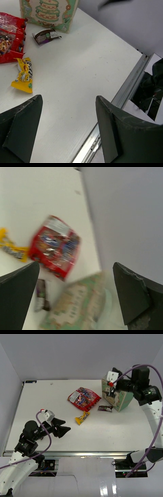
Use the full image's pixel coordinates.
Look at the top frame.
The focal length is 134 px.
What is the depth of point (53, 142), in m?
0.350
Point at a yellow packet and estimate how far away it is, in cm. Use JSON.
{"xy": [24, 76], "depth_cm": 38.6}
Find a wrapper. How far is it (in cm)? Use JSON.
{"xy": [45, 36], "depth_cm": 52.6}
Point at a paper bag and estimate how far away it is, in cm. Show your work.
Pixel: (48, 11)
Edges: (21, 16), (73, 16)
Apparent size = 73 - 21 = 52 px
True size: about 21.1 cm
Distance = focal length * true size / apparent size = 134 * 21.1 / 52 = 54.4 cm
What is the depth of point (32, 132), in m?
0.117
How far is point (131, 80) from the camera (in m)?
0.566
